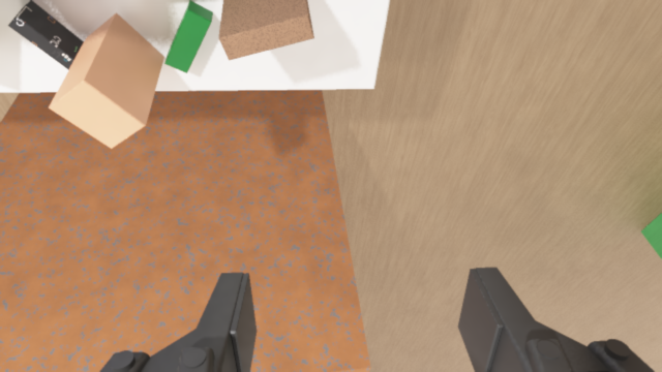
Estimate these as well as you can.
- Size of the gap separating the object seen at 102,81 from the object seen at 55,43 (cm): 0.5
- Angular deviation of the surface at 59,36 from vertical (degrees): 0
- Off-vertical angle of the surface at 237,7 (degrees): 0
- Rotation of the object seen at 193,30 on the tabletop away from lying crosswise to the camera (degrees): 56
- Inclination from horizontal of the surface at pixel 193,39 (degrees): 0
